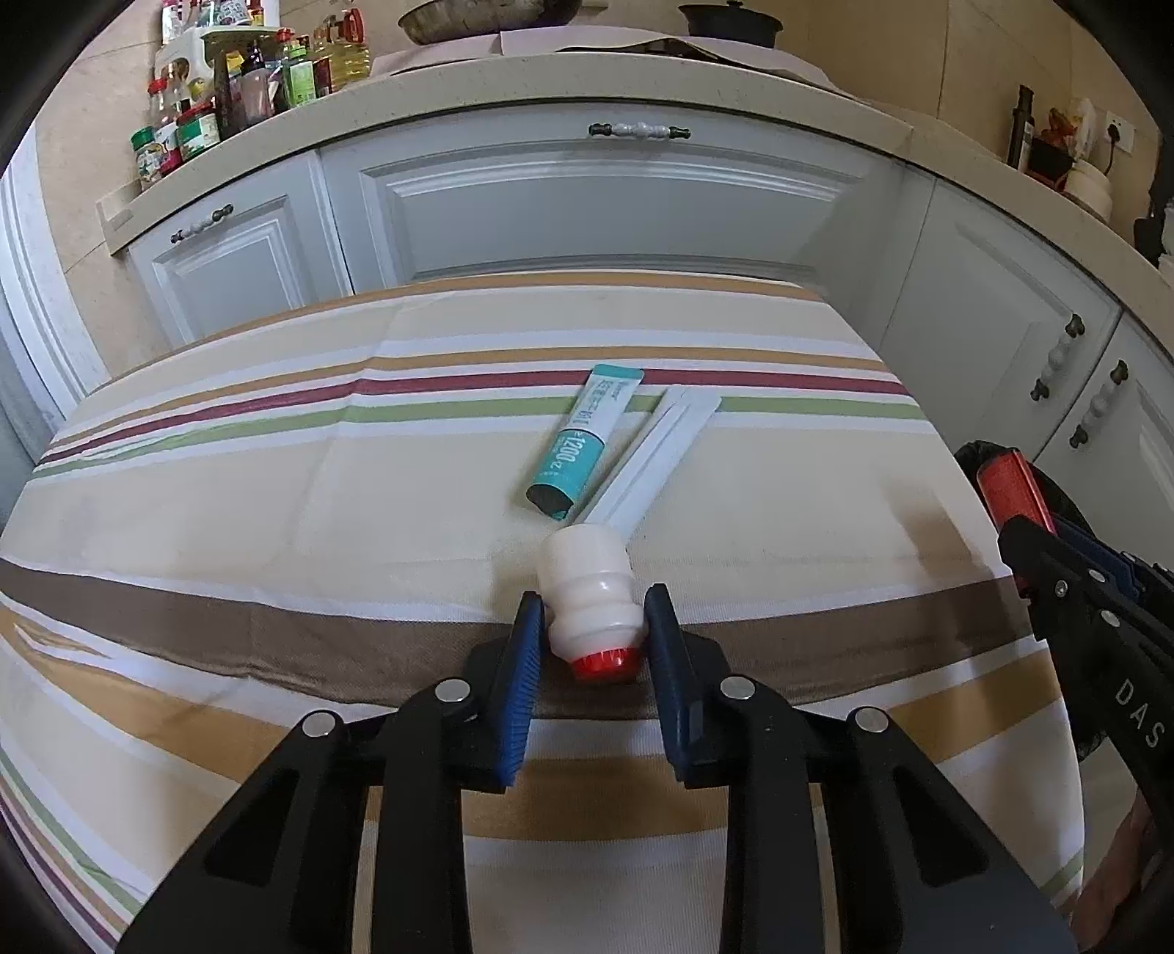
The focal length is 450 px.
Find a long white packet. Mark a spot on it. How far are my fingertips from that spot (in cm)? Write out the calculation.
Where the fingertips would meet: pixel (592, 609), depth ~ 13.1 cm
Long white packet: pixel (654, 463), depth ~ 15.3 cm
Forward = object depth - fingertip depth = 15.3 - 13.1 = 2.2 cm
Right of the fingertips ~ 2.1 cm
Down from the fingertips ~ -4.5 cm
Distance = sqrt(forward**2 + right**2 + down**2) = sqrt(2.2**2 + 2.1**2 + (-4.5)**2) = 5.4 cm
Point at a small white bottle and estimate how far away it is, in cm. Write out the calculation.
Position in the image: (585, 588)
Edge pixels: (575, 524), (606, 678)
Span in the image = sqrt((606 - 575)**2 + (678 - 524)**2) = 157 px
True span ~ 4.1 cm
Distance = focal length * true span / span in the image = 450 * 4.1 / 157 = 11.8 cm
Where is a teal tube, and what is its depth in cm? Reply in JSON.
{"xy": [584, 441], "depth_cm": 15.7}
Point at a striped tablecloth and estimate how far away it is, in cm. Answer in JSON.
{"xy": [294, 514], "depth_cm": 14.9}
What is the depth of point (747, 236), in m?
0.53
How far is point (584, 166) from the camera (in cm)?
44.0
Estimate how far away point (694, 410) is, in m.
0.18
